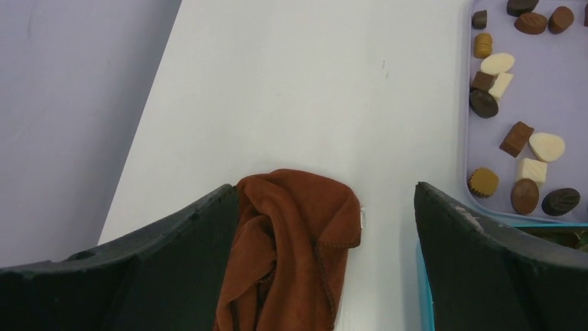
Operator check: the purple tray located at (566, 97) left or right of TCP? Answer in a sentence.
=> In the photo, the purple tray located at (566, 97) is found to the right of the gripper.
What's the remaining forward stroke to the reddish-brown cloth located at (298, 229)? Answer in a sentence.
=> Only counting the approach direction, the reddish-brown cloth located at (298, 229) is forward of the fingertip plane by 71 mm.
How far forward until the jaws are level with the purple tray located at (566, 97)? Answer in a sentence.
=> Projected onto the approach axis, the distance from the fingertips to the purple tray located at (566, 97) comes to 206 mm.
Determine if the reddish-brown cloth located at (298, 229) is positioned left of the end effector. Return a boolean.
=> true
